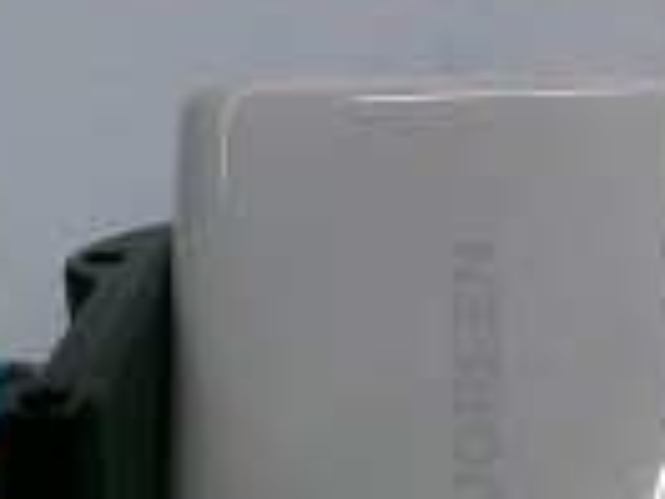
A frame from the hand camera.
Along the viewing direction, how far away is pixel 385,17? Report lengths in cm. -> 19.9 centimetres.
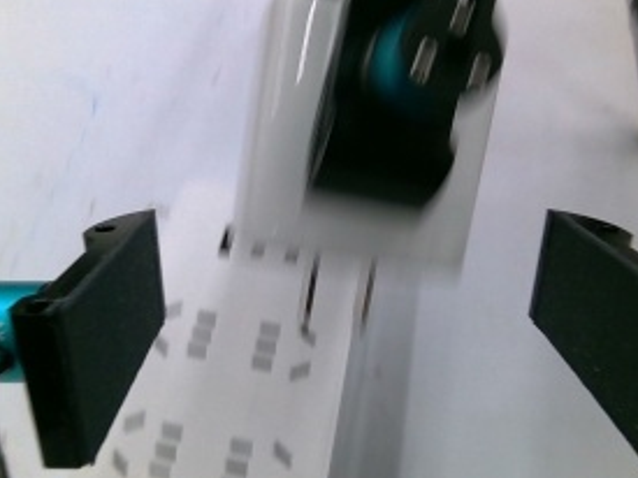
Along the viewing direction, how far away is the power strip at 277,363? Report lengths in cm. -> 18.2 centimetres.
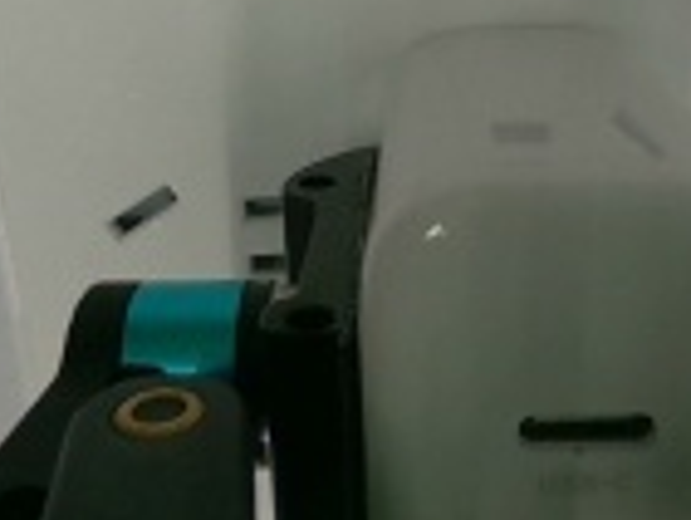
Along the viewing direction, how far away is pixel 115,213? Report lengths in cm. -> 11.3 centimetres.
